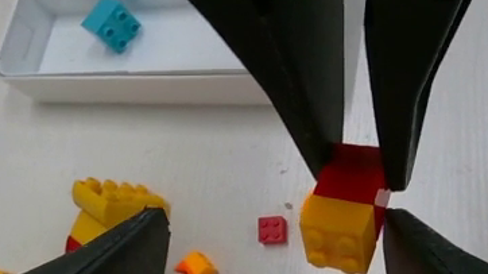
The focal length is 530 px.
Can I get the width of the yellow brick at <339, 235>? Answer: Approximately 1.8 centimetres
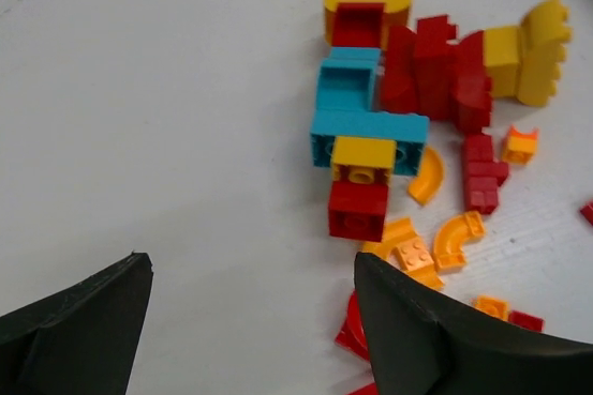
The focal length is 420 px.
Can I get the width of the red block at <356, 19>? Answer: Approximately 3.0 centimetres
